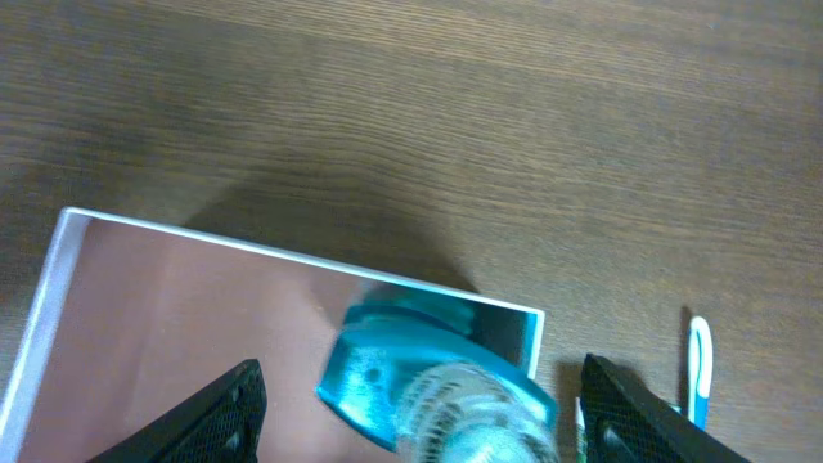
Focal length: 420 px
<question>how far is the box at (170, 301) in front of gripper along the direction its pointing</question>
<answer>about 5.3 in</answer>
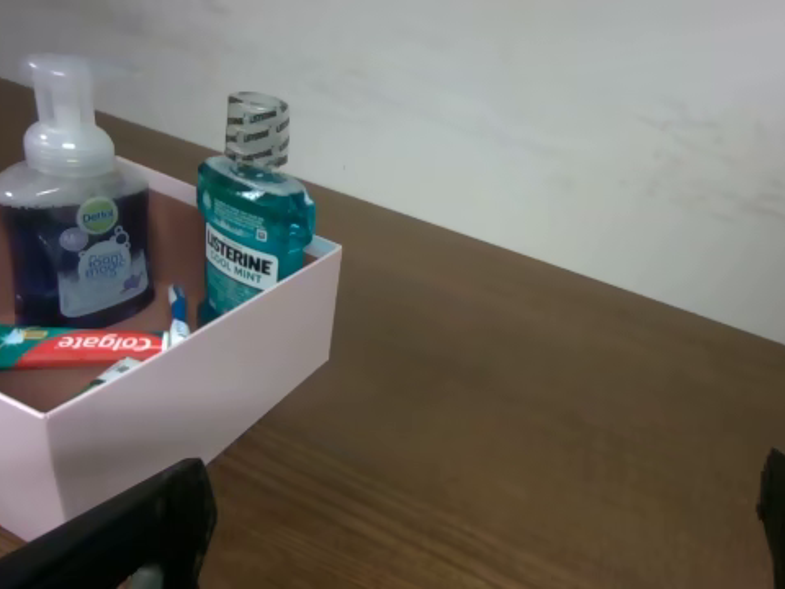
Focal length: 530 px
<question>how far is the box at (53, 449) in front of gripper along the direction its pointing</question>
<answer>about 3.0 in</answer>
